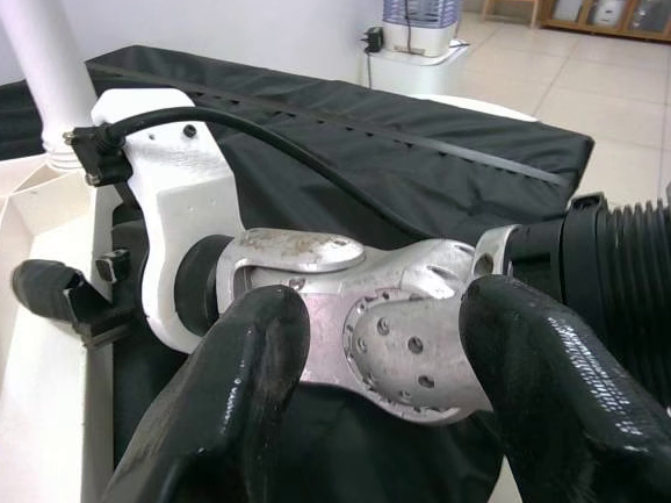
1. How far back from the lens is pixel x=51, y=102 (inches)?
13.5 inches
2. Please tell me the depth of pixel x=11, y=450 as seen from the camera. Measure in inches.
8.1 inches
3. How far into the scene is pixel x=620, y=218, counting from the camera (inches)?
5.4 inches
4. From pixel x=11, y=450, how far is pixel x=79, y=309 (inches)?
2.6 inches
